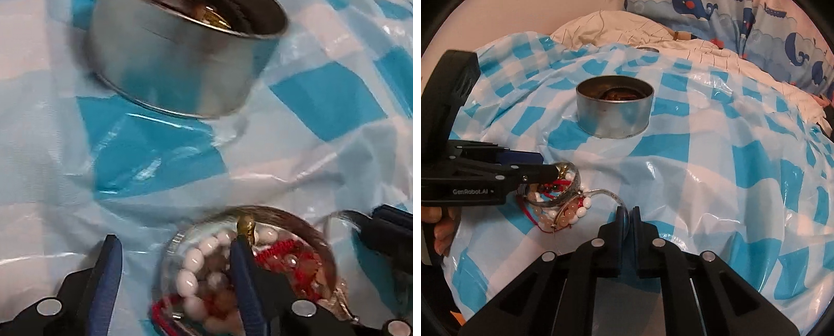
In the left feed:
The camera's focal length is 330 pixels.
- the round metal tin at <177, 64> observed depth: 5 in
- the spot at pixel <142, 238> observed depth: 5 in
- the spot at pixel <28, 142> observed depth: 4 in
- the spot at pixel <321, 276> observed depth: 5 in
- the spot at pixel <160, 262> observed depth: 5 in
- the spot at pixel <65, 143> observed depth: 5 in
